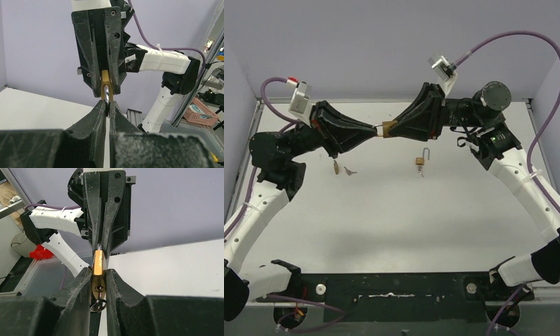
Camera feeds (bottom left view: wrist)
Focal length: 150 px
Checking: how far is the small brass padlock at (98, 263) from my camera right now?
=> roughly 13.7 centimetres
How far back from the lens is the spot at (4, 277)?
=> roughly 215.3 centimetres
Quick check: how far is the small brass padlock at (98, 263) from the spot at (53, 279)?
=> roughly 79.2 centimetres
I need to know: is the spot at (95, 292) nearer the camera than the spot at (112, 261) is? True or false?
=> true
